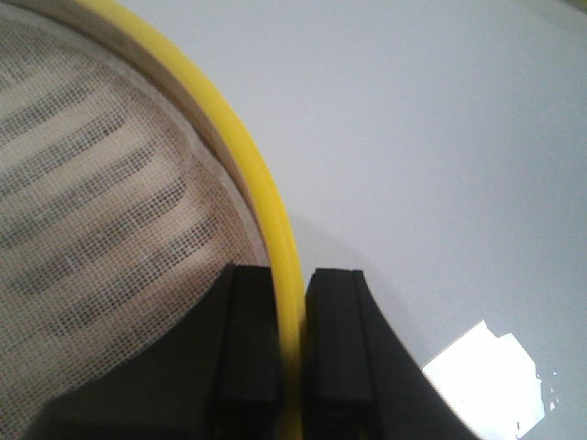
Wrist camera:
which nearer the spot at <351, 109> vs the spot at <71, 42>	the spot at <71, 42>
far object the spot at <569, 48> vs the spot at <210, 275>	the spot at <569, 48>
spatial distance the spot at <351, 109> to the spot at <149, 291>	5.9 inches
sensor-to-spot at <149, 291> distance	6.0 inches
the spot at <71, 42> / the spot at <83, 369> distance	4.5 inches
